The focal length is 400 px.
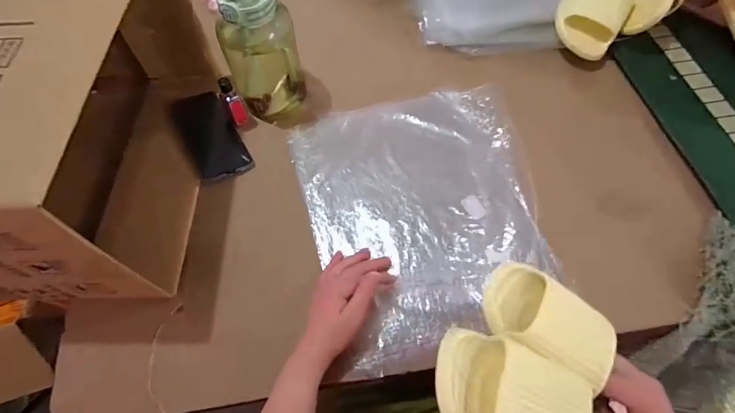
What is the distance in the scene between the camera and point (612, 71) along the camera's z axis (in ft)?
2.308

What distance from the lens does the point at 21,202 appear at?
1.331 ft

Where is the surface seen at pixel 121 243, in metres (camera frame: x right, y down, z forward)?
(-0.355, 0.054, 0.577)

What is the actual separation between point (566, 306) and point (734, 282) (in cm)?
28.7

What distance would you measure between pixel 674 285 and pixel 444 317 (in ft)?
1.230

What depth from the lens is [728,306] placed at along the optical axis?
51.5 cm

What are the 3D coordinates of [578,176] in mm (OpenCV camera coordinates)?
(374, -54, 714)

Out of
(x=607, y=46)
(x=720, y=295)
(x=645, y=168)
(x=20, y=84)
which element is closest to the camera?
(x=20, y=84)

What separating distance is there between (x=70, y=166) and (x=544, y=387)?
0.463 meters

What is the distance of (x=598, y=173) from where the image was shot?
691 millimetres

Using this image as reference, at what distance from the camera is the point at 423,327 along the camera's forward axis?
0.518m

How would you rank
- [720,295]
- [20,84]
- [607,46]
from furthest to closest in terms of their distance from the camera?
[607,46]
[720,295]
[20,84]

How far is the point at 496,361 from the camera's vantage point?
36.5 centimetres

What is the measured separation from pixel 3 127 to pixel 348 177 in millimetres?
402

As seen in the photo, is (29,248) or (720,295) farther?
(720,295)

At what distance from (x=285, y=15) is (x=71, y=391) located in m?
0.570

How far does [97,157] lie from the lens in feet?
1.363

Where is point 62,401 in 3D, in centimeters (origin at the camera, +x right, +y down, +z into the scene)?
(-36.7, 23.5, 48.2)

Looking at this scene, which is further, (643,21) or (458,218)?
(643,21)

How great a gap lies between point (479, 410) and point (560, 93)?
62.2cm

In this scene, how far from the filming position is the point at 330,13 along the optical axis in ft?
3.692

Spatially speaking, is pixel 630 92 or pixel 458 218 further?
pixel 630 92

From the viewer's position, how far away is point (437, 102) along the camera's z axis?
26.64 inches
